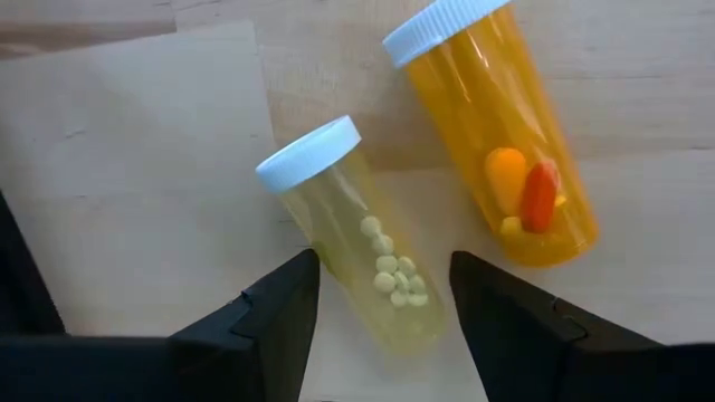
<question>Along the camera's axes (x right, y down, z forward), how many inches is the yellow bottle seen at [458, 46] from the gripper's fingertips in x, in y, and in z? Make each value positive if it lies on that axis's positive side of the fingertips.</question>
<answer>(0.4, -2.1, -1.3)</answer>
